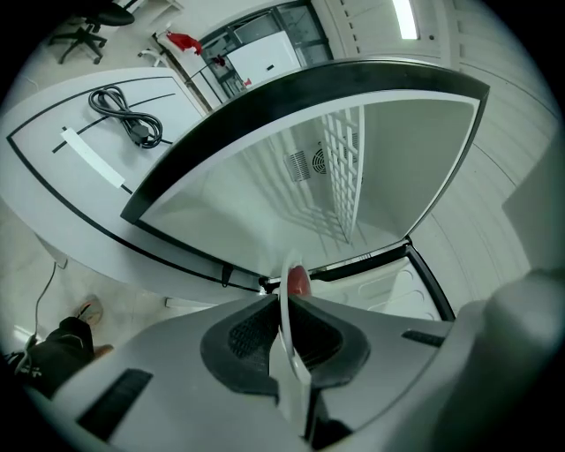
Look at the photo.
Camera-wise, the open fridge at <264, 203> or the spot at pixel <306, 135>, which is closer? The spot at pixel <306, 135>.
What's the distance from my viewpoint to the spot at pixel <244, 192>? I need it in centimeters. 35.6 cm.
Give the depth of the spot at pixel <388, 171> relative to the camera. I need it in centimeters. 26.0 cm.
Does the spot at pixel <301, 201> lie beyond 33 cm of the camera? Yep.
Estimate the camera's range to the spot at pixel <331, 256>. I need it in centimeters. 36.0 cm.
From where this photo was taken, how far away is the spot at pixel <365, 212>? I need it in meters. 0.377 m.
